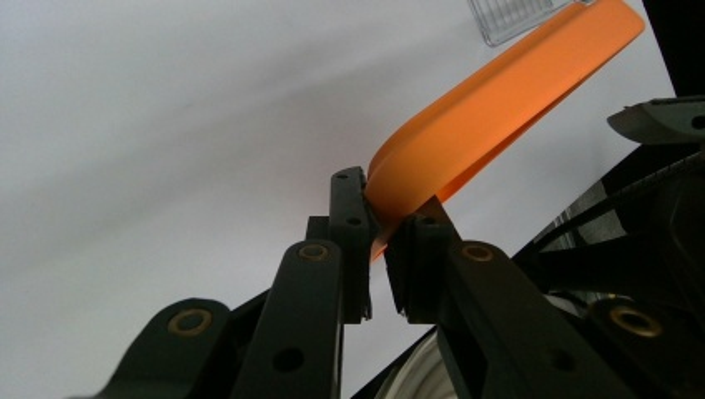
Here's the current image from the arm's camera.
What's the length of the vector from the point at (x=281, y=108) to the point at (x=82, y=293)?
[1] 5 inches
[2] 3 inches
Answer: [1]
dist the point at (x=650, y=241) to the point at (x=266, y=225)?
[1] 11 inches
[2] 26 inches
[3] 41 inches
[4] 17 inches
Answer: [4]
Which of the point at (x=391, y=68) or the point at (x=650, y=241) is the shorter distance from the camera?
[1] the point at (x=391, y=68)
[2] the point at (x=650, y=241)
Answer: [1]
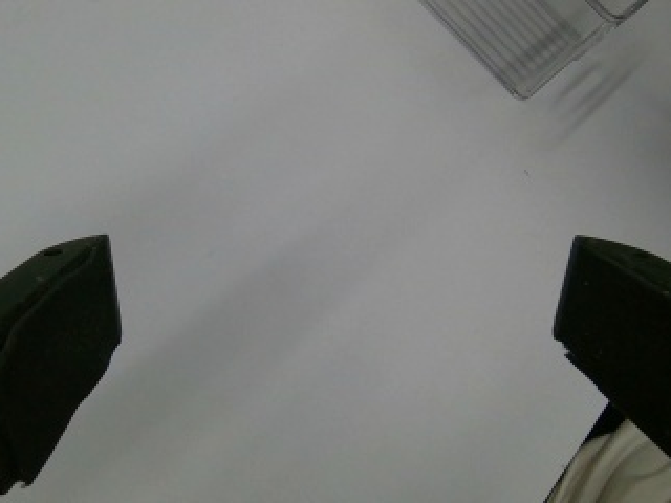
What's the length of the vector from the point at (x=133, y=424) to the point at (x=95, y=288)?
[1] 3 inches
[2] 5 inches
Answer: [2]
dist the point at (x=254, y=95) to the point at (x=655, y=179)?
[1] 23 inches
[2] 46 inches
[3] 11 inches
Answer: [3]
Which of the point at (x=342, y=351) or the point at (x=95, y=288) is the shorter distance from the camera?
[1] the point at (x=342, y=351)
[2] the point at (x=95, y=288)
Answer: [2]
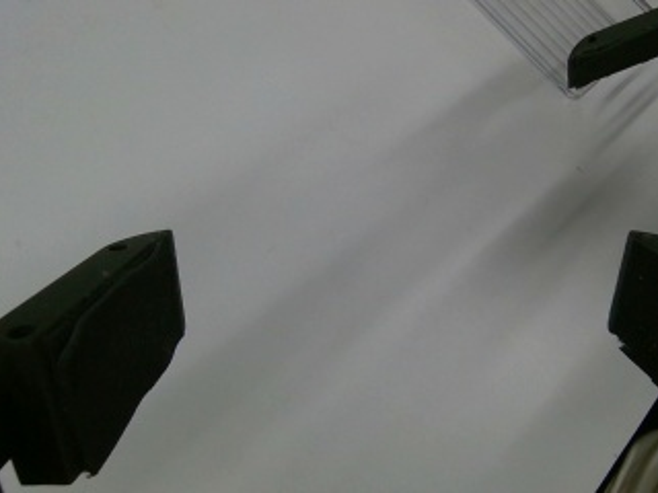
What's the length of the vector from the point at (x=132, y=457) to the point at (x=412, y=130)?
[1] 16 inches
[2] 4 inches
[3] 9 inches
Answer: [3]
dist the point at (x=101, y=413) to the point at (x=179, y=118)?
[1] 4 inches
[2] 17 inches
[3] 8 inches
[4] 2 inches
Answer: [3]
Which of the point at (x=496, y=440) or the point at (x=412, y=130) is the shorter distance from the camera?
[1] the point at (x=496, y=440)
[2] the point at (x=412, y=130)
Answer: [1]
